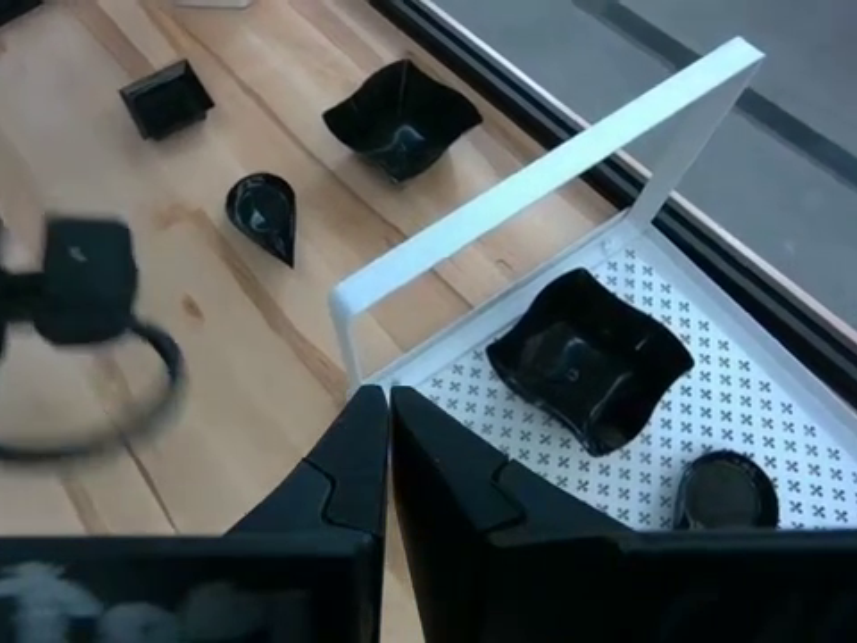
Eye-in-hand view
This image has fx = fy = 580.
**Question:** To move the tray at (793, 386) farther from the frame's centre, would a left or right pan of the camera help?
**Answer:** left

**Question:** Is a small rightward camera yaw a good way to centre the tray at (793, 386)?
**Answer:** yes

**Question:** If a curtain were drawn across the photo starting from the left edge, would the wavy square plate at (588, 365) be hidden before the centre is?
**Answer:** no

